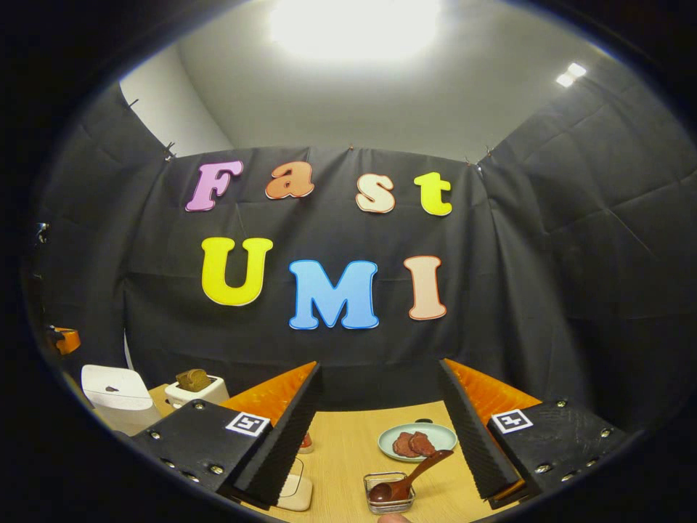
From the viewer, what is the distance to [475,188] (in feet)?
3.58

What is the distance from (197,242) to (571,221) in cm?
154.0

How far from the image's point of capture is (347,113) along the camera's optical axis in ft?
6.30

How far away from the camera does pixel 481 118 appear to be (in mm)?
1595

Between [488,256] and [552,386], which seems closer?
[552,386]

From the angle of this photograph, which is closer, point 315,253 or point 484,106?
point 315,253

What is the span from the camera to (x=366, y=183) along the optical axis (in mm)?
1044

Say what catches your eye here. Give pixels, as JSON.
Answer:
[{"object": "small wire chopstick holder", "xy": [390, 508]}, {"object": "white rice cooker", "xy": [119, 396]}, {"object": "wooden spoon", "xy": [409, 475]}, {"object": "wooden table", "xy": [348, 450]}]

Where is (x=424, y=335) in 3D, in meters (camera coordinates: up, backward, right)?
(-0.338, -0.853, 0.296)

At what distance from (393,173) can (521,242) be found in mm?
727

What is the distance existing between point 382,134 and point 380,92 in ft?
2.00

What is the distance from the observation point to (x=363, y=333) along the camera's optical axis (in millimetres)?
866

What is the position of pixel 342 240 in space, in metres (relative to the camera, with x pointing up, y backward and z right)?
(0.096, -0.964, -0.026)

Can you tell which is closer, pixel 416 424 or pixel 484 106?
pixel 416 424

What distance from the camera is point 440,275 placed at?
3.064 feet

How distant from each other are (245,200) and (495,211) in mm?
1233

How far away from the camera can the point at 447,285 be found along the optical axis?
0.92 metres

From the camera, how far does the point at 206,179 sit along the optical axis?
970 millimetres
